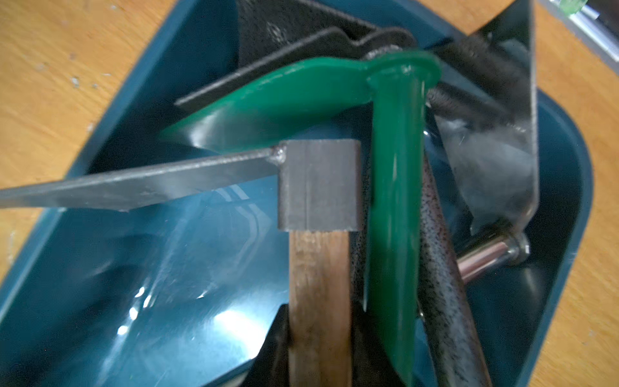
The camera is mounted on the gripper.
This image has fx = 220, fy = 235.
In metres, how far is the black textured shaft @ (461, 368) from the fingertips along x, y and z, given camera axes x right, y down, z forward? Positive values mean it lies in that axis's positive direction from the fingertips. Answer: (0.059, 0.016, -0.008)
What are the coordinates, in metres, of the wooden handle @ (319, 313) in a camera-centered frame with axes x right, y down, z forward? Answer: (0.002, 0.036, 0.068)
